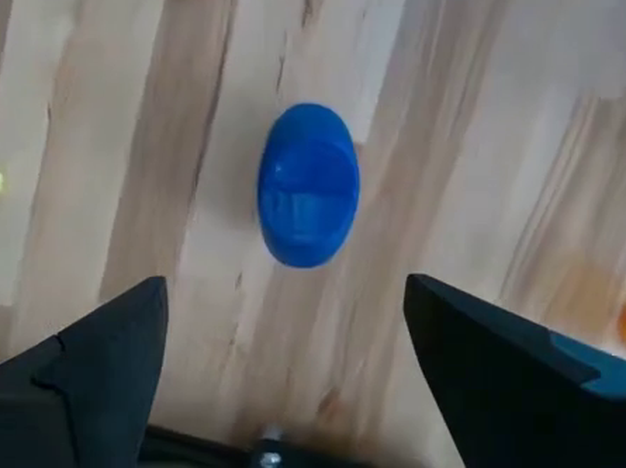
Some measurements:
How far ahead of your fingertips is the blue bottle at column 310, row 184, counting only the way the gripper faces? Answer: Approximately 0.07 metres.
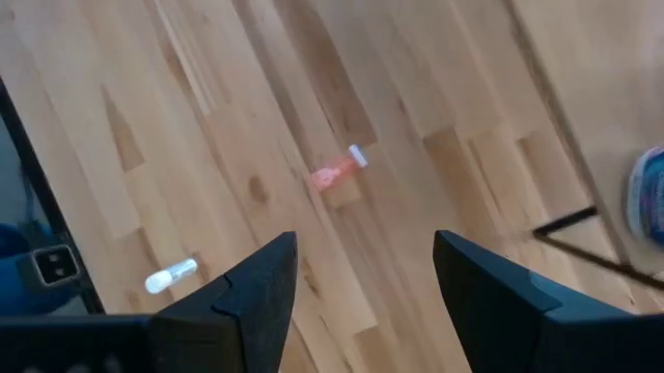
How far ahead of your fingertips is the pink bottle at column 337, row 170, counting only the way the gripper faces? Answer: Approximately 0.28 metres.
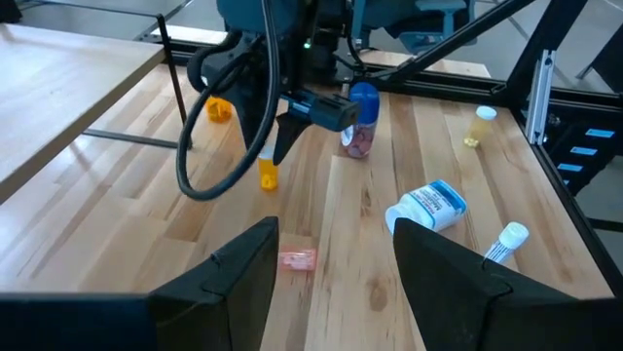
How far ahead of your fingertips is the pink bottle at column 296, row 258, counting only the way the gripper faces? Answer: Approximately 0.19 metres.
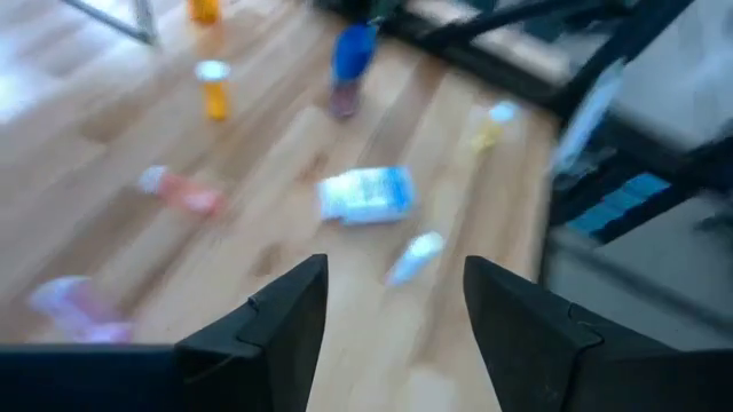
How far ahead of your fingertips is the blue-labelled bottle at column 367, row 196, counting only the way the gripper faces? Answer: Approximately 0.25 metres.
